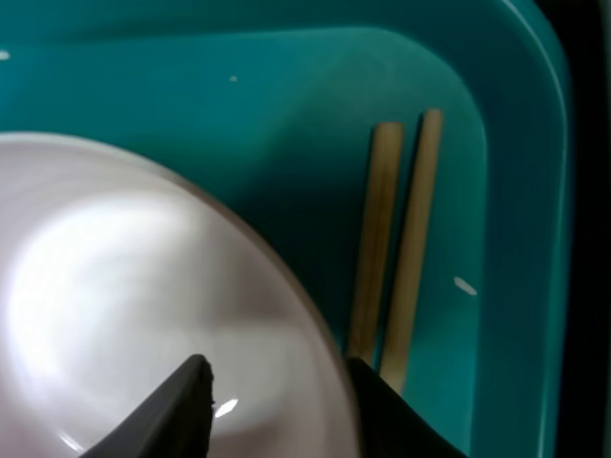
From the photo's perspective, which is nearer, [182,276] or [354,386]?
[354,386]

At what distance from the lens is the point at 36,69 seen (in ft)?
0.370

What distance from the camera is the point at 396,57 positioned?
107 millimetres

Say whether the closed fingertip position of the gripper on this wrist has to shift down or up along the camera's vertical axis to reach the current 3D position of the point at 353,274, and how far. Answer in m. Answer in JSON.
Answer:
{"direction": "up", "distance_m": 0.022}

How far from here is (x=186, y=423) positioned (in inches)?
2.86

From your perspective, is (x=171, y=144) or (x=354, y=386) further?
(x=171, y=144)

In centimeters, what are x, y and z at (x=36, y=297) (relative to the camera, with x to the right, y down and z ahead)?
(-7.9, 2.0, 11.5)

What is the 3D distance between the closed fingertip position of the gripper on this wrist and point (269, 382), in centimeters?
2.5

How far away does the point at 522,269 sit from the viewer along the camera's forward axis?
10.3 cm

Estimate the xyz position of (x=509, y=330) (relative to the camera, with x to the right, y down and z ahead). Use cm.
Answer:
(5.1, 2.5, 10.7)

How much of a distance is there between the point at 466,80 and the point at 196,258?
83 mm

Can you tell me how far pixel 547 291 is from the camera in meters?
0.097

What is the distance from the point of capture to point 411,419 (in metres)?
0.065

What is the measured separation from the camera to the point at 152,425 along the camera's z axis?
2.38 inches

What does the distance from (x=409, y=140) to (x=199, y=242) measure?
0.062 meters

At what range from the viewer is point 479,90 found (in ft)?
0.341

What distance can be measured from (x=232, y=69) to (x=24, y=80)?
0.204ft

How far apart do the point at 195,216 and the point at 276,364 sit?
4.7 cm

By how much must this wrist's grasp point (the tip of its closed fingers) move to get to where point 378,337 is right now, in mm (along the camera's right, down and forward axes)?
(28, -4, 23)

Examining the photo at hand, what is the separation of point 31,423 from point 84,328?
0.108 ft

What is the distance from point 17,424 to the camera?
0.115m

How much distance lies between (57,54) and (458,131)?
0.112 m

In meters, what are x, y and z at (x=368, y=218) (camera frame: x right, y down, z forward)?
(0.017, -0.003, 0.112)

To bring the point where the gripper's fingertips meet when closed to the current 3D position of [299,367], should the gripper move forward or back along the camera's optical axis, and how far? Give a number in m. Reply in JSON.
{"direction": "forward", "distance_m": 0.020}

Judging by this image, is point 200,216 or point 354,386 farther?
point 200,216
